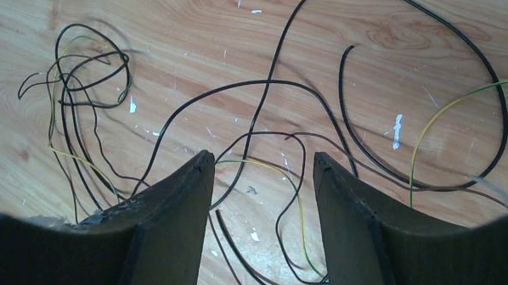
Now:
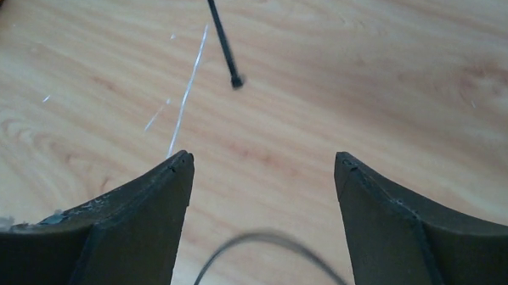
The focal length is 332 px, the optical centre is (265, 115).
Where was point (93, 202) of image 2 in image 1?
on the gripper
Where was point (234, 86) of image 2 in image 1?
out of view
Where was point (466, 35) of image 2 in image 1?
out of view
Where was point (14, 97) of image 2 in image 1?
out of view
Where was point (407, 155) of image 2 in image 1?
out of view
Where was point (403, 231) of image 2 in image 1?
on the gripper
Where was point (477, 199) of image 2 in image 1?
out of view
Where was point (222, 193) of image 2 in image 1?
out of view
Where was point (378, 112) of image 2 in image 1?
out of view
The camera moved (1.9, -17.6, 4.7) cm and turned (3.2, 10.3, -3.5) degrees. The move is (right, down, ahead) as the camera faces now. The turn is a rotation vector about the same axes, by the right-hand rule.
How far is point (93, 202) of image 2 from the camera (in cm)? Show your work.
In image 1: it moves with the camera, so can't triangulate
Depth ≈ 8.9 cm
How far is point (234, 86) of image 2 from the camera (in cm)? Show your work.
In image 1: out of view, so can't triangulate
Depth ≈ 25.2 cm
